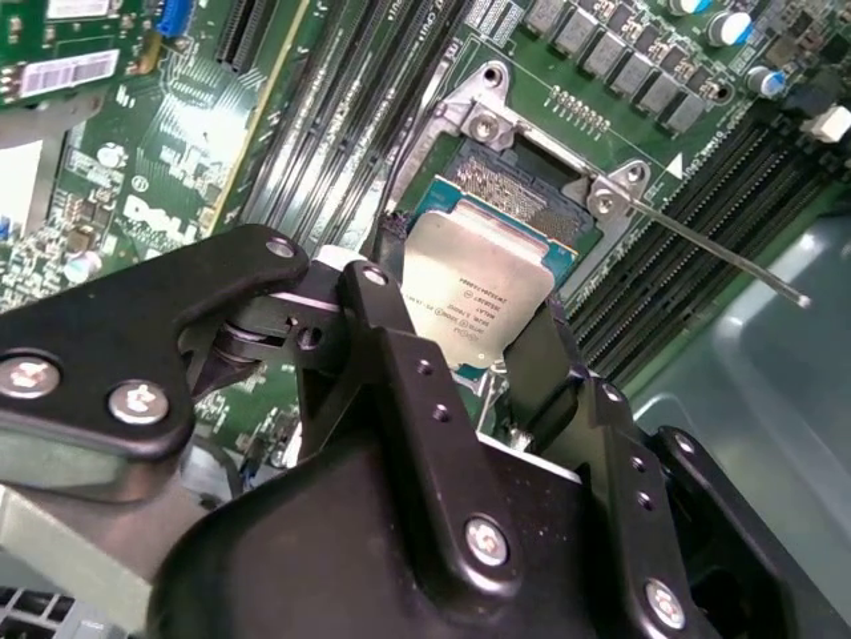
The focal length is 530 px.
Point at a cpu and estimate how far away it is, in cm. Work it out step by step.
Pixel: (479, 285)
Edge pixels: (404, 247), (530, 319)
Size in pixels = √((530 - 404)² + (319 - 247)²) = 145 px
Real size ≈ 4.2 cm
Distance from the camera = focal length × real size / size in pixels = 530 × 4.2 / 145 = 15.4 cm
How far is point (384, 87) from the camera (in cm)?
15.6
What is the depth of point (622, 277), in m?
0.183
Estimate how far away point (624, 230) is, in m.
0.179
